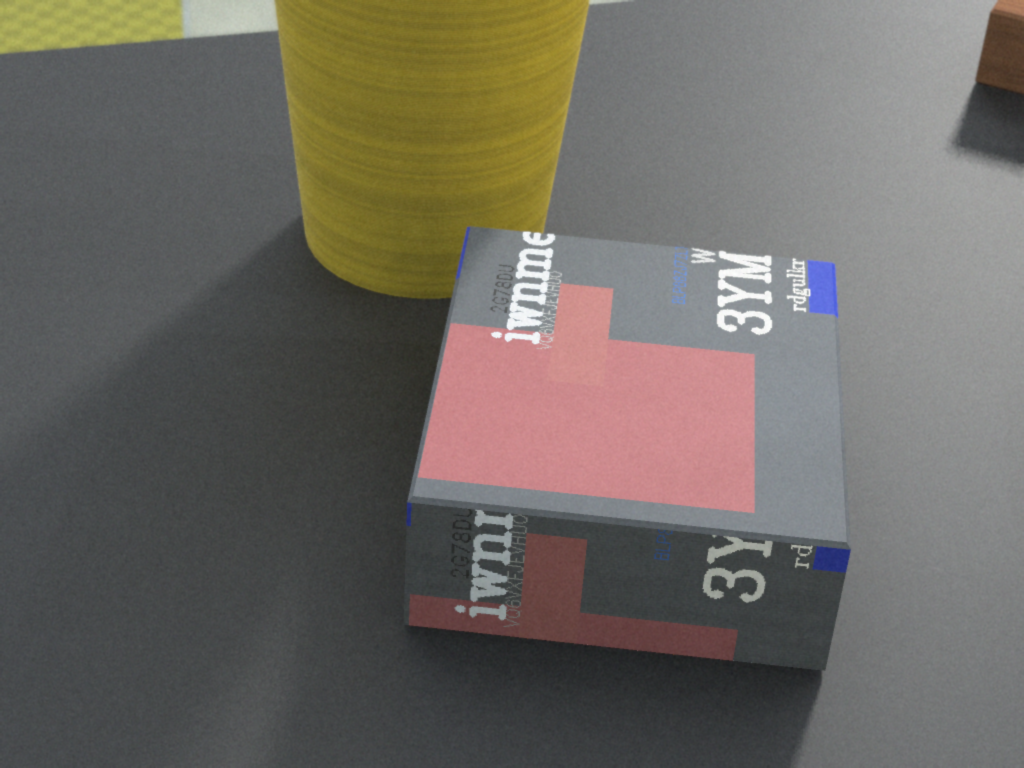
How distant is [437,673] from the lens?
13.12 inches

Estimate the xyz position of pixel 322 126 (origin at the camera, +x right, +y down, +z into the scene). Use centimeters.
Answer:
(-3.8, -5.2, 40.0)

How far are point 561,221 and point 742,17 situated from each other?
0.384ft

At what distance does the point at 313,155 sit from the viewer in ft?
1.340

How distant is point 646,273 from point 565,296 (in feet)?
0.059

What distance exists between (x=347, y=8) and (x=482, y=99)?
0.105 ft

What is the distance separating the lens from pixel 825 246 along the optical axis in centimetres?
44.5

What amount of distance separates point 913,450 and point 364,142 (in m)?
0.124

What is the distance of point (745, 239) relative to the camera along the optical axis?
1.462 feet

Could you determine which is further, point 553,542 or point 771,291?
point 771,291

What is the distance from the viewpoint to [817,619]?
0.331m

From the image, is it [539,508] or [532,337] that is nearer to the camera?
[539,508]

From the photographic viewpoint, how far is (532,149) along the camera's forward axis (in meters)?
0.405

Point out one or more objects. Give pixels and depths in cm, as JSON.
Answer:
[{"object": "box", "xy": [634, 452], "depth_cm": 33.7}]

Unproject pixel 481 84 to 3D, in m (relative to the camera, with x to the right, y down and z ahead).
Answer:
(-0.006, -0.058, 0.385)

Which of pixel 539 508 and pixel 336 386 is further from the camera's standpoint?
pixel 336 386

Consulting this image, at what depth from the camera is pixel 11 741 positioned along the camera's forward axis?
31.6 centimetres

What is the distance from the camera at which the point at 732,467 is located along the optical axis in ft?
1.099
